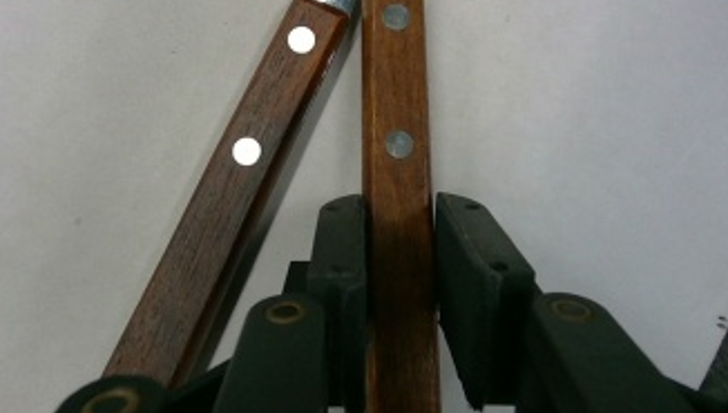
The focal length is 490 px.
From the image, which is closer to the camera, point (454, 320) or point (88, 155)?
point (454, 320)

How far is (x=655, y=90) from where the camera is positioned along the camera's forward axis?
0.381 ft

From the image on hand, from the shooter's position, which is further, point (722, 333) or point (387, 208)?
point (722, 333)

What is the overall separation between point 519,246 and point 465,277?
4.2 cm

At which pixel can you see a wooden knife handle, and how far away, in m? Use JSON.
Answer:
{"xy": [396, 210], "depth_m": 0.089}

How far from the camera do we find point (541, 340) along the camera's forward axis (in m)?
0.064

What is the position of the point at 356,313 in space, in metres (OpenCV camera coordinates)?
(-0.001, 0.015, 0.069)

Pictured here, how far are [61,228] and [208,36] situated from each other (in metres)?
0.056

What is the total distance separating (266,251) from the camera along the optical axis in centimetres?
11.1

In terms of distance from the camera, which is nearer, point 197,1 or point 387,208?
point 387,208

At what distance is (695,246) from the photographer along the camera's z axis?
0.114m

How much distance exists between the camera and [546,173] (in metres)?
0.114

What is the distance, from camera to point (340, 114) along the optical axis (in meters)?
0.113

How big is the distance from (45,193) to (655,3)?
0.152 m

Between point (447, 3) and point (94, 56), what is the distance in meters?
0.085

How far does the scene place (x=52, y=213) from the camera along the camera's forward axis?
110 millimetres

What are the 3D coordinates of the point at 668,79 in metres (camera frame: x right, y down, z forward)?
(0.074, -0.031, 0.116)

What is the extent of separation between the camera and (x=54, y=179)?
0.110 meters
